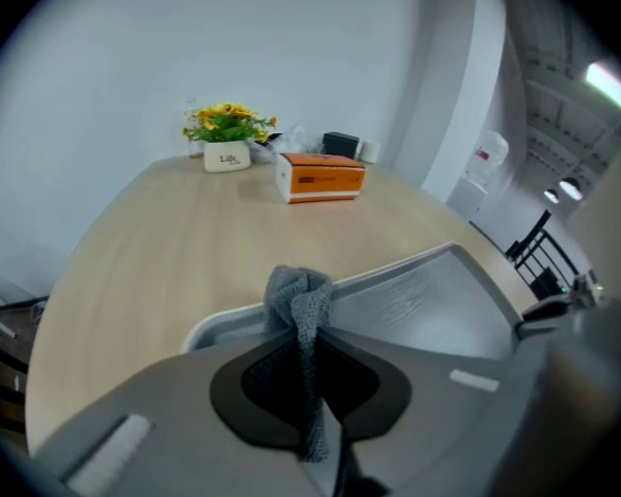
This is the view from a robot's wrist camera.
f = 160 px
### Let me know the depth of the tray at (433, 302). (in centimeters)
15.4 centimeters

### What margin of depth does pixel (256, 282) have over the cloth at (297, 295) (centimeters)?
4.5 centimeters

### Depth of pixel (204, 294) from the viewer (centimeters)?
13.6 centimeters

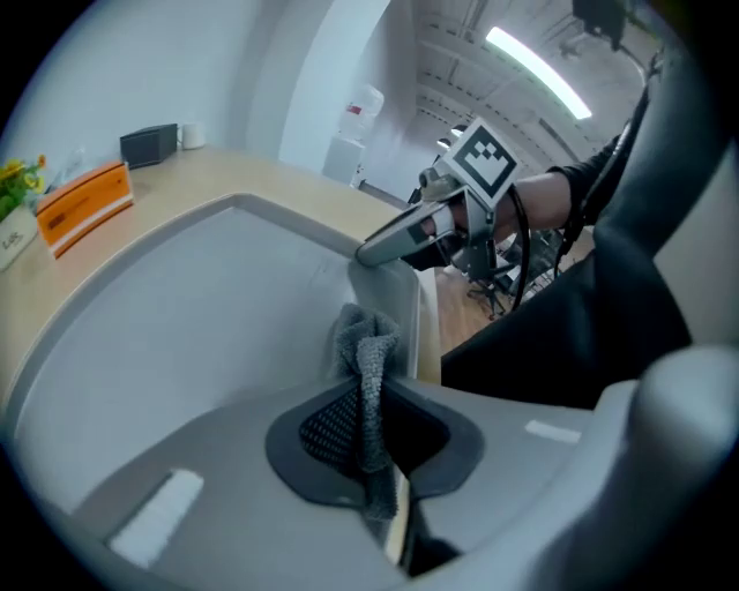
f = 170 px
### Let me know the depth of the cloth at (366, 345). (in centimeters)
11.1 centimeters

### Depth of pixel (275, 342) from the viewer (centimeters)?
10.8 centimeters

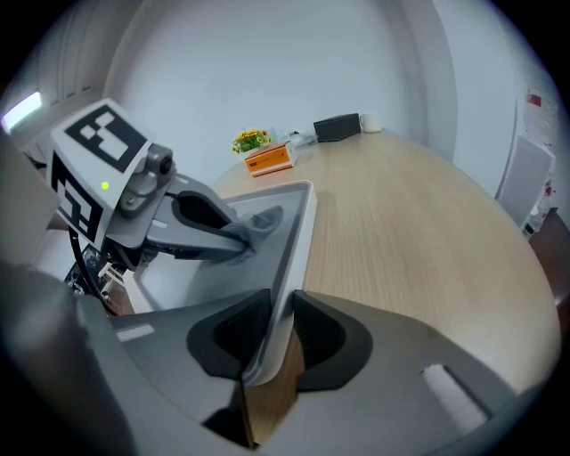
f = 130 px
### Let me know the depth of pixel (321, 131). (in centimeters)
53.2 centimeters

### Depth of the tray at (298, 236) from the viewer (centimeters)?
13.3 centimeters

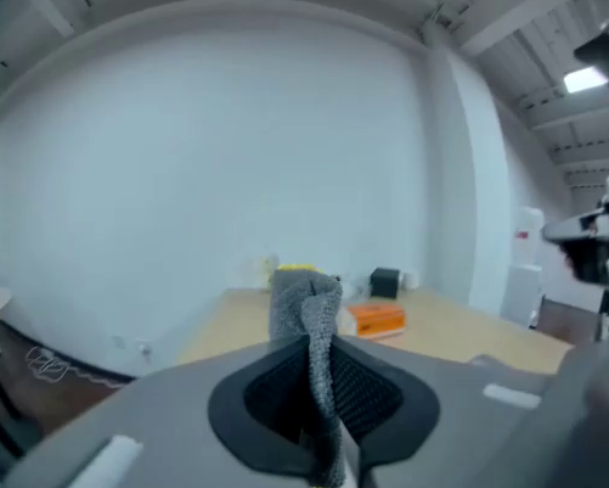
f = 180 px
### Let me know the depth of the grey cloth at (304, 304). (in centimeters)
12.3 centimeters

### Depth of pixel (260, 173) from the viewer (centimeters)?
85.3 centimeters

